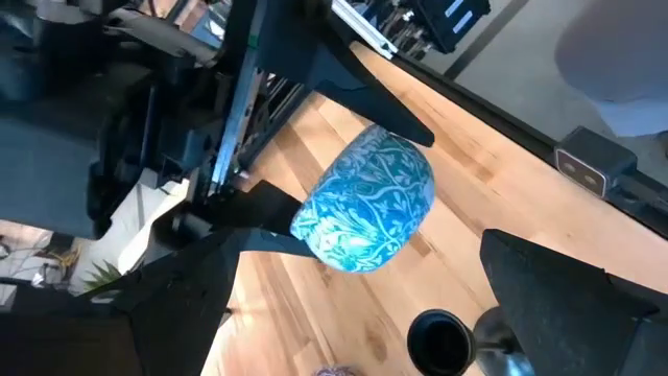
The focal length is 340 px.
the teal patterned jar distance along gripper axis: 0.9 centimetres.
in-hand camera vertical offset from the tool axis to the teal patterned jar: 0.9 centimetres up.
